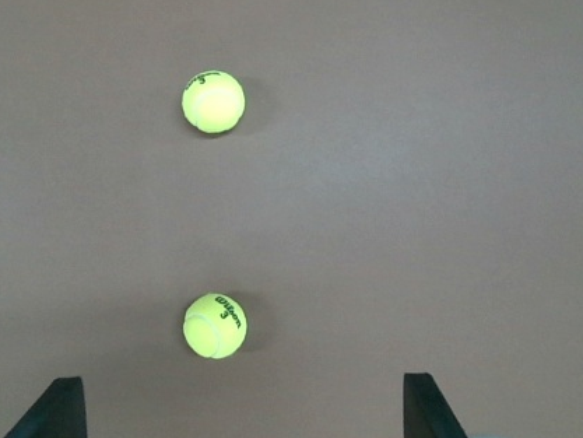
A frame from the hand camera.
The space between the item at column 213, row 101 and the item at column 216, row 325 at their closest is 6.8 in.
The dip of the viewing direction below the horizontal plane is 88°.
